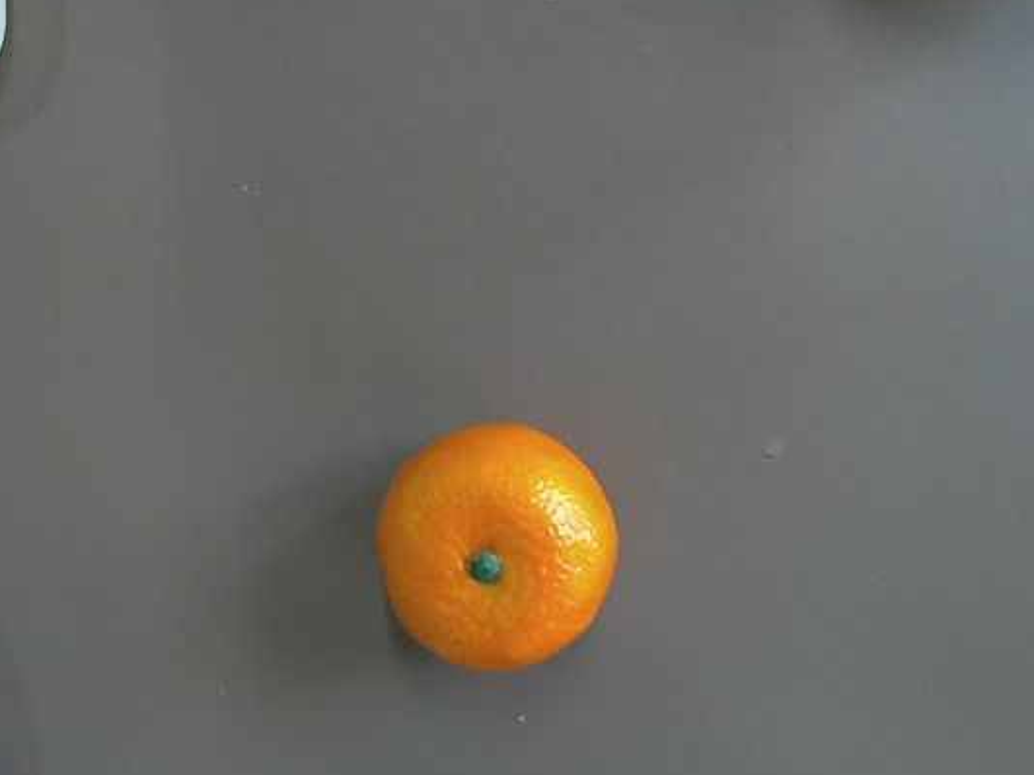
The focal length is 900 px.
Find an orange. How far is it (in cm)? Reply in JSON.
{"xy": [495, 546], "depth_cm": 25.3}
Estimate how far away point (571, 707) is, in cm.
30.1
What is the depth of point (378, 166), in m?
0.316
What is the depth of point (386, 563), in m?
0.264
